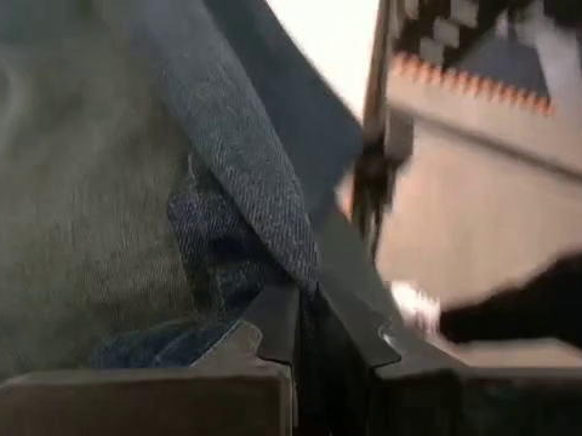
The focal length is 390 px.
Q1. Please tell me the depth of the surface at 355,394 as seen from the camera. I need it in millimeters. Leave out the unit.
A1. 65

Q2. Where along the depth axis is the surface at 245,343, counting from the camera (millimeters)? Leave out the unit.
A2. 65

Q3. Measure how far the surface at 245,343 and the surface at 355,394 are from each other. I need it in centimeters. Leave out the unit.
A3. 2.0

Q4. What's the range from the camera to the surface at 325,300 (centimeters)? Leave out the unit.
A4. 8.5

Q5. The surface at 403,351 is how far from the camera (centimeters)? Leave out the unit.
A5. 6.3

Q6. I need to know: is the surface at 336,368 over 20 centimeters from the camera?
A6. nope

